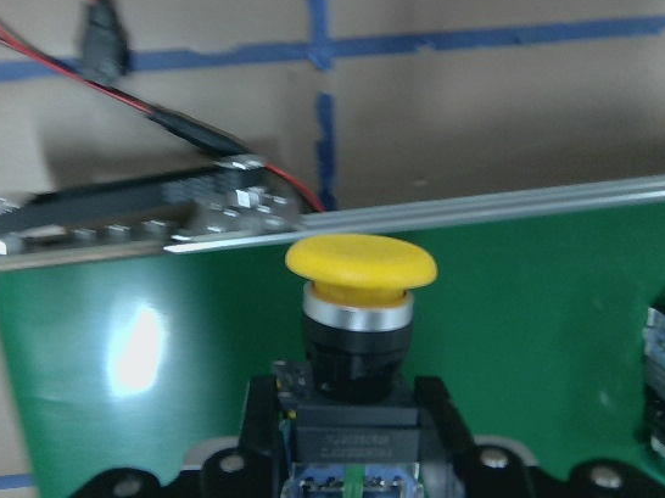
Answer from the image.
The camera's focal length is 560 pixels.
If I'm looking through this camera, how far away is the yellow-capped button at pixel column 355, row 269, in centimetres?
14.3 centimetres
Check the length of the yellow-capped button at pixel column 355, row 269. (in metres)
0.039 metres
